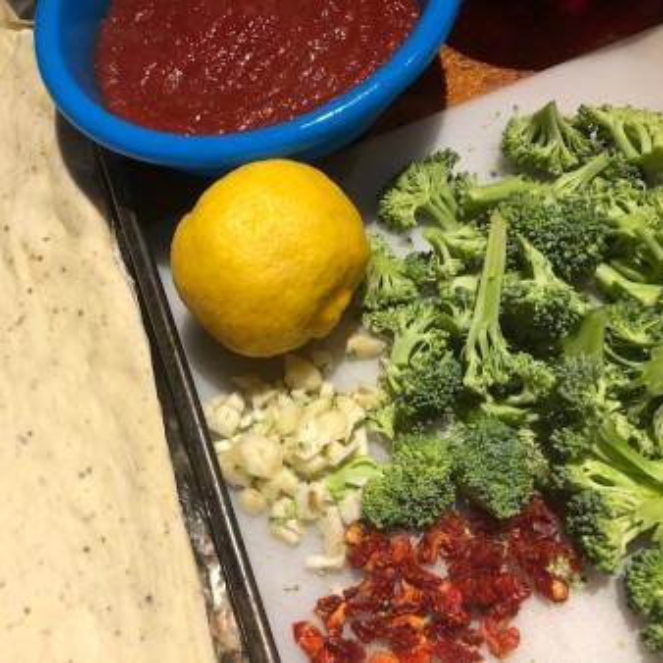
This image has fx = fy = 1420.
Estimate depth: the broccoli stem at (487, 303). Reply in plain English.
The estimated depth of the broccoli stem at (487, 303) from the camera is 517 millimeters.
Say the depth of the broccoli floret at (493, 346). Reply in plain English.
The camera sees the broccoli floret at (493, 346) at a depth of 512 millimeters.
What's the distance from my viewpoint to the yellow lemon? Reply in plain English.
The picture puts the yellow lemon at a depth of 495 millimeters.
